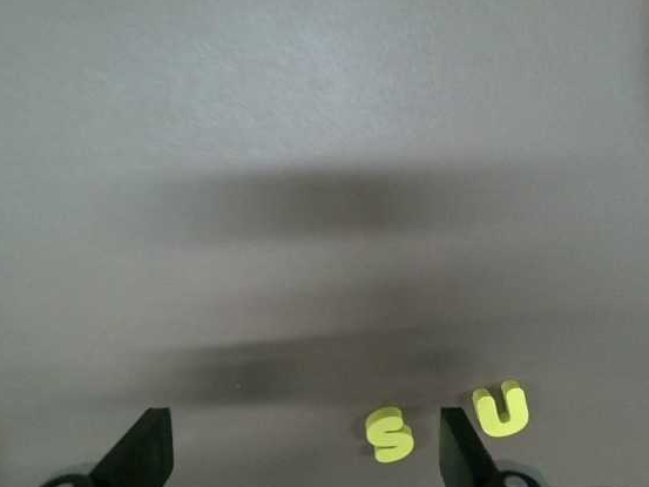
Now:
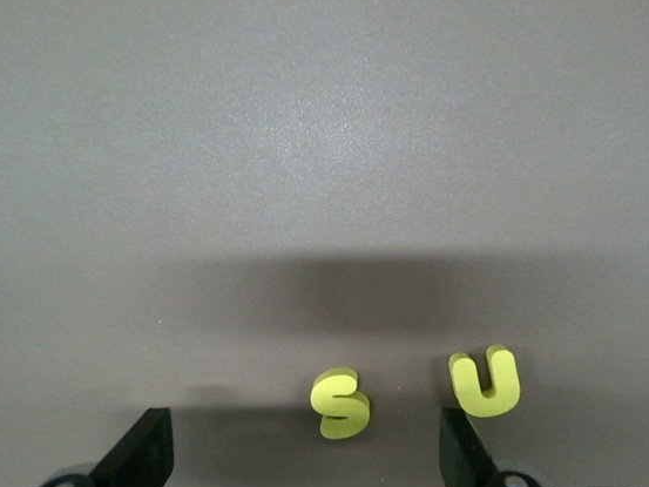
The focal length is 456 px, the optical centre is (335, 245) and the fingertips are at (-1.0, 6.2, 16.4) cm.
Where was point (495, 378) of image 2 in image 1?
[510, 408]
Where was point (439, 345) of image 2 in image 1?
[464, 381]
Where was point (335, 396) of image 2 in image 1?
[387, 432]
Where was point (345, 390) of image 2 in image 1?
[394, 427]
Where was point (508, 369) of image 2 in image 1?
[519, 400]
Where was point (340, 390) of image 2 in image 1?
[391, 427]
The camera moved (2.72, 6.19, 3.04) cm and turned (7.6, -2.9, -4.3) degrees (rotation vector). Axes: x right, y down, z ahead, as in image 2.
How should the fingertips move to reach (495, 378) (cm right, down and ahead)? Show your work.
In image 1: (510, 408)
Lens distortion: small
Without the rotation = (510, 408) rotated by (-7.6, 2.9, 4.3) degrees = (533, 500)
Shift in y = 500 - 378 = 122 px
Pixels from centre = 500 - 245 = 255 px
Depth = (focal length * move down - pixels from centre * move ahead) / shift = (456 * 6.19 - 255 * 3.04) / 122 = (2822.64 - 775.2) / 122 = 2047.44 / 122 = 16.8 cm
Right of the camera = (x - centre x) * depth / focal length = (495 - 335) * 16.8 / 456 = 5.9 cm
Down from the camera = (y - centre y) * depth / focal length = (378 - 245) * 16.8 / 456 = 4.9 cm
Offset = (right, down, depth) - fingertips = (5.9, 4.9, 16.8) - (-1.0, 6.2, 16.4) = (6.9, -1.3, 0.4) cm
Is that point where the fingertips would close? no
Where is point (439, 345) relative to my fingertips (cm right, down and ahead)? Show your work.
In image 1: (464, 381)
Lens distortion: small
Without the rotation = (464, 381) rotated by (-7.6, 2.9, 4.3) degrees = (483, 464)
Shift in y = 464 - 345 = 119 px
Pixels from centre = 464 - 245 = 219 px
Depth = (focal length * move down - pixels from centre * move ahead) / shift = (456 * 6.19 - 219 * 3.04) / 119 = (2822.64 - 665.76) / 119 = 2156.88 / 119 = 18.1 cm
Right of the camera = (x - centre x) * depth / focal length = (439 - 335) * 18.1 / 456 = 4.1 cm
Down from the camera = (y - centre y) * depth / focal length = (345 - 245) * 18.1 / 456 = 4.0 cm
Offset = (right, down, depth) - fingertips = (4.1, 4.0, 18.1) - (-1.0, 6.2, 16.4) = (5.1, -2.2, 1.7) cm
Is that point where the fingertips would close? no
